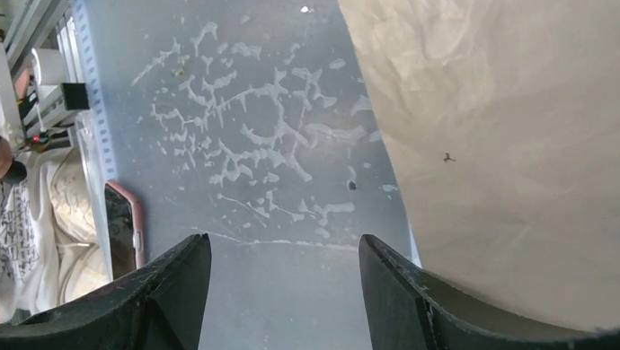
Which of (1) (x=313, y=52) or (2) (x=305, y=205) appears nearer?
(1) (x=313, y=52)

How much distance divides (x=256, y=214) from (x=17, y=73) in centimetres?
54.8

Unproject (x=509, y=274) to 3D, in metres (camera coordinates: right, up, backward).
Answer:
(0.068, -0.034, -0.135)

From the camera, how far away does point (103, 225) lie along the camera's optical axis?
46.6 cm

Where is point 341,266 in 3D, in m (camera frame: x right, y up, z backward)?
(0.016, -0.047, -0.201)

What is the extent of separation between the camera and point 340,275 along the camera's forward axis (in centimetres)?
20.2

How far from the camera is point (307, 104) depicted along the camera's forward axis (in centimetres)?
19.8

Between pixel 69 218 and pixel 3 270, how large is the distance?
241 mm

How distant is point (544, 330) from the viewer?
0.214ft

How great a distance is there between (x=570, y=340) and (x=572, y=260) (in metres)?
0.098

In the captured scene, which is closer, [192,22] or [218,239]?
[192,22]

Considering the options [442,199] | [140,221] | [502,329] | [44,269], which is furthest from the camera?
[44,269]

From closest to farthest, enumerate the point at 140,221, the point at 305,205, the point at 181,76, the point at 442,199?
1. the point at 442,199
2. the point at 305,205
3. the point at 181,76
4. the point at 140,221

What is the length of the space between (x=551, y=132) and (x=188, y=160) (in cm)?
23.7

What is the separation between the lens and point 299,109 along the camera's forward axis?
20.3 centimetres

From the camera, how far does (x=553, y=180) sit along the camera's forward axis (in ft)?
0.410

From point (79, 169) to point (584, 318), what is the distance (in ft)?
1.980

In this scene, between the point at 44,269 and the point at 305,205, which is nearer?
the point at 305,205

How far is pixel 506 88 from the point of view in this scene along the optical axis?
130mm

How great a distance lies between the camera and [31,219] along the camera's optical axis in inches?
24.25

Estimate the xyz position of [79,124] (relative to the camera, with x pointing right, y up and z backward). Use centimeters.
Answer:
(-27.6, 6.1, -45.1)

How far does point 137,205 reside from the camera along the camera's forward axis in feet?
1.196

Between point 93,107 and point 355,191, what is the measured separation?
35.8 centimetres
